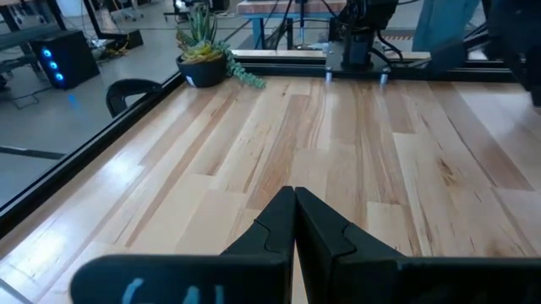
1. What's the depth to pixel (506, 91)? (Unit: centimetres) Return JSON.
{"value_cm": 48.8}
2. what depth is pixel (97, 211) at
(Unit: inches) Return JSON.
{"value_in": 11.9}
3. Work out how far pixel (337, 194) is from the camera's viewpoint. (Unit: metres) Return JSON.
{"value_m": 0.306}
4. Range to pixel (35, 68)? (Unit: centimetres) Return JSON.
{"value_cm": 330.7}
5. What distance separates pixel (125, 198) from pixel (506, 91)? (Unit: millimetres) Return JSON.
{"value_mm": 639}
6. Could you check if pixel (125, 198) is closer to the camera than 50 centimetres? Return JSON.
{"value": true}
